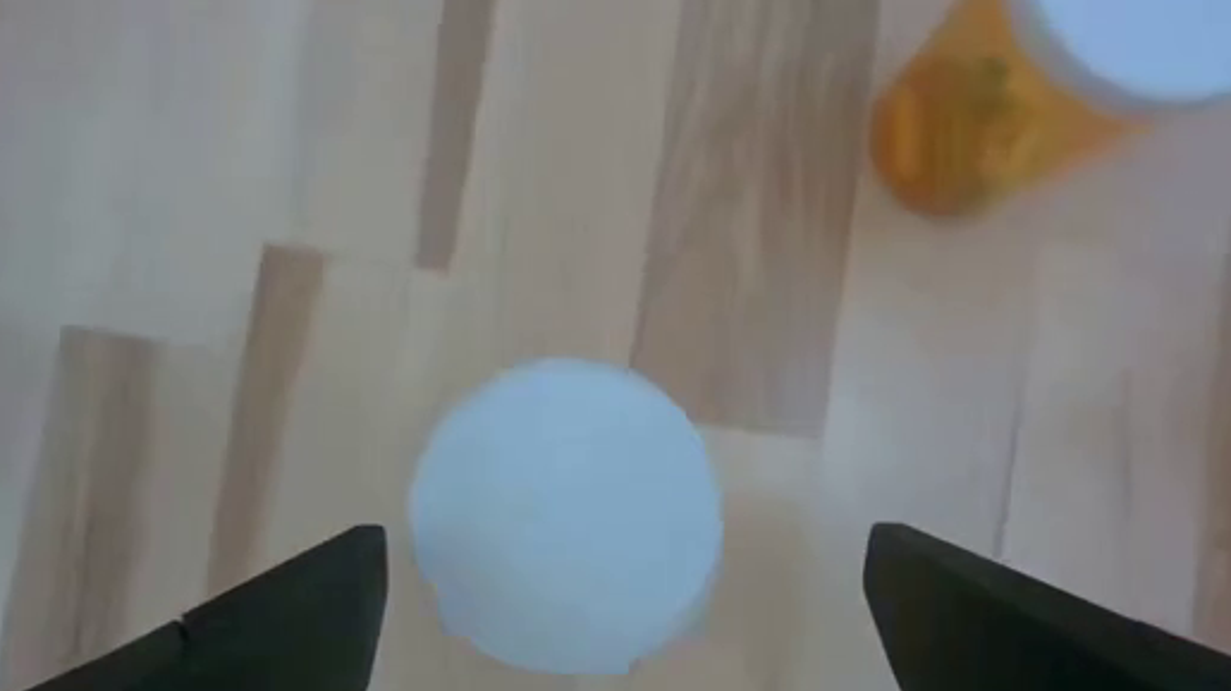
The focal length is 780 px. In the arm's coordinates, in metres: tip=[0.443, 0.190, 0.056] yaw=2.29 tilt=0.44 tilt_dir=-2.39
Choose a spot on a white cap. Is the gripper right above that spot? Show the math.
White cap: pixel (1150, 46)
Spot straight below the gripper: (630, 551)
Offset right in the picture ≈ 0.077 m
Offset up in the picture ≈ 0.074 m
Picture right, in the arm's axes = (cos(yaw), sin(yaw)) = (cos(2.29), sin(2.29)) = (-0.659, 0.752)
Picture up, in the arm's axes = (-sin(yaw), cos(yaw)) = (-0.752, -0.659)
Move = offset right * picture right + offset up * picture up = 0.077 * (-0.659, 0.752) + 0.074 * (-0.752, -0.659) = (-0.106, 0.009) m
New position = tip + move = (0.443, 0.190) + (-0.106, 0.009) = (0.337, 0.199) m
Distance to move = sqrt((-0.106)^2 + 0.009^2) = 0.106 m
Lined up (within 0.02 m)? 0.106 >= 0.02, so no
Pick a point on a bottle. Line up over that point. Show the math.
Bottle: pixel (1048, 70)
Spot straight below the gripper: (630, 551)
Offset right in the picture ≈ 0.065 m
Offset up in the picture ≈ 0.072 m
Picture right, in the arm's axes = (cos(yaw), sin(yaw)) = (cos(2.29), sin(2.29)) = (-0.659, 0.752)
Picture up, in the arm's axes = (-sin(yaw), cos(yaw)) = (-0.752, -0.659)
Move = offset right * picture right + offset up * picture up = 0.065 * (-0.659, 0.752) + 0.072 * (-0.752, -0.659) = (-0.097, 0.001) m
New position = tip + move = (0.443, 0.190) + (-0.097, 0.001) = (0.346, 0.191) m
Distance to move = sqrt((-0.097)^2 + 0.001^2) = 0.097 m
Lined up before moving (within 0.02 m)? 0.097 >= 0.02, so no
